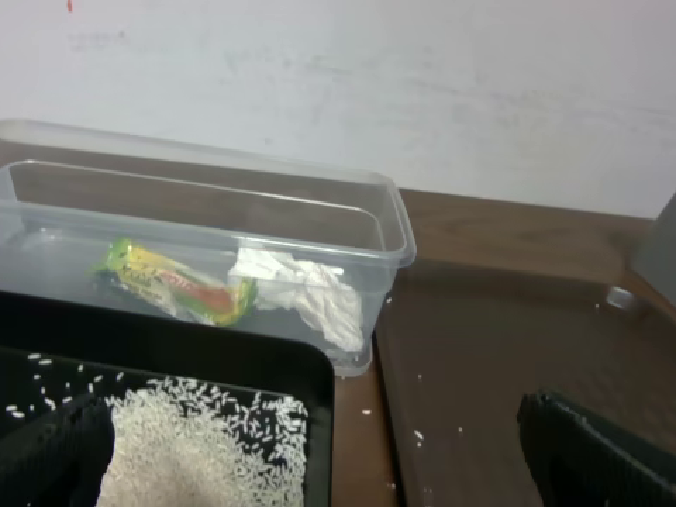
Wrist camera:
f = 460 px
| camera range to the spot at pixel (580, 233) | 63.3 cm |
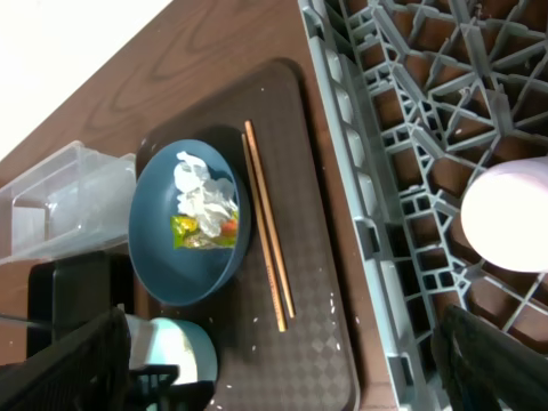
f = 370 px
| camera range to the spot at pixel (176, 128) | 54.1 cm |
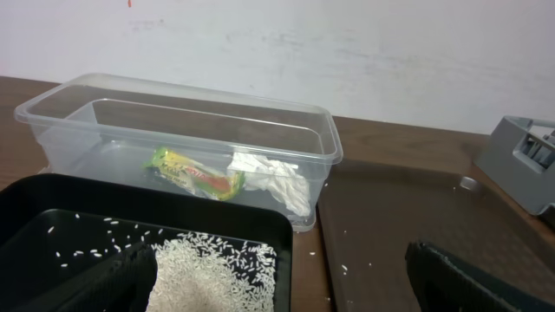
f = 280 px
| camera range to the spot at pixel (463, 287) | 6.4 cm |
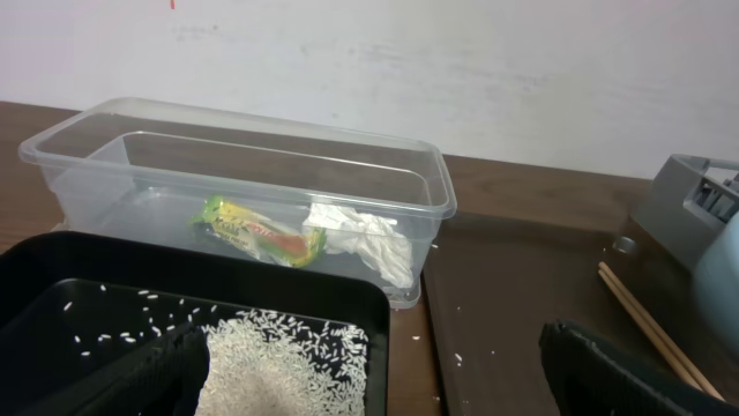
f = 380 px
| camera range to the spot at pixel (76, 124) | 30.8 cm |
